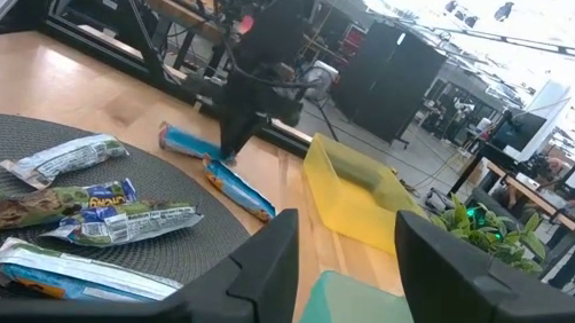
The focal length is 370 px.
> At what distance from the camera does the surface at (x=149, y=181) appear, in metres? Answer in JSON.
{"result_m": 0.428}
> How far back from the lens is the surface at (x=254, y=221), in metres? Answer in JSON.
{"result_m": 0.470}
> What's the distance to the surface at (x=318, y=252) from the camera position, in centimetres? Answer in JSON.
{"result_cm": 47.7}
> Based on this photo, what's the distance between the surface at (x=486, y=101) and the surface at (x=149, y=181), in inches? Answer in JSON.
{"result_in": 208.5}
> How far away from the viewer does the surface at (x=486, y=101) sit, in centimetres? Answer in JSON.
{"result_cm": 482.9}
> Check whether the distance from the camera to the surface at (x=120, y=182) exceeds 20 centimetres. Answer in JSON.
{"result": true}
